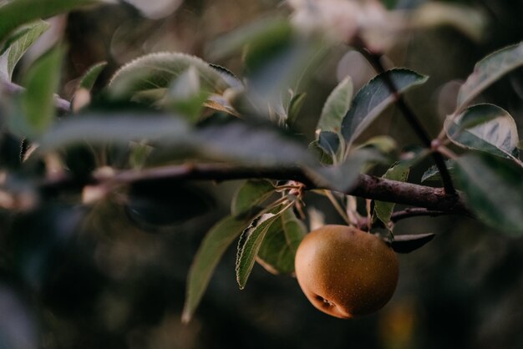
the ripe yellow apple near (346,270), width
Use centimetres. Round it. Looks like 7 centimetres.
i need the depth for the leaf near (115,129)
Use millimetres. About 438 millimetres from the camera.
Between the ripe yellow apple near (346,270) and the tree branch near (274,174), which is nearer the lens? The tree branch, by the look of it.
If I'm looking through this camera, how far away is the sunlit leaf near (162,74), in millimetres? 585 millimetres from the camera.
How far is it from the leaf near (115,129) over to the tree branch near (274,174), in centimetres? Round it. It comes to 13 centimetres.
